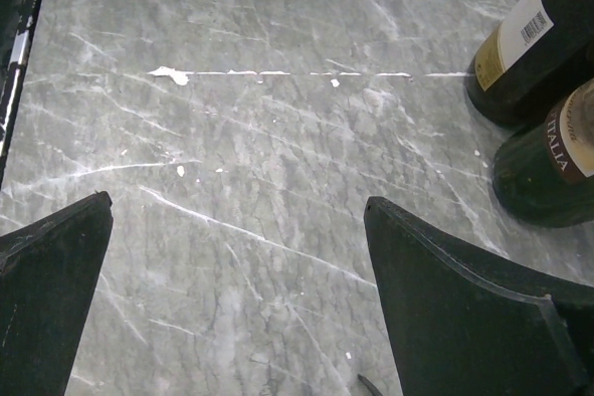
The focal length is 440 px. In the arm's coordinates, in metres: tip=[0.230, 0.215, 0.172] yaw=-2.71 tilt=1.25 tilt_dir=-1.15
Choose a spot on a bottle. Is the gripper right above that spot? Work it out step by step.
Bottle: at (583, 167)
Where the gripper would land: (241, 267)
Gap right in the picture ≈ 0.189 m
Gap up in the picture ≈ 0.042 m
Picture right, in the arm's axes = (cos(yaw), sin(yaw)) = (cos(-2.71), sin(-2.71)) = (-0.908, -0.418)
Picture up, in the arm's axes = (-sin(yaw), cos(yaw)) = (0.418, -0.908)
Move = gap right × picture right + gap up × picture up = 0.189 × (-0.908, -0.418) + 0.042 × (0.418, -0.908) = (-0.154, -0.117) m
Target = tip + move = (0.230, 0.215) + (-0.154, -0.117) = (0.076, 0.098) m
Length of the move = √((-0.154)² + (-0.117)²) = 0.193 m
Lined up (within 0.02 m)? 0.193 ≥ 0.02, so no
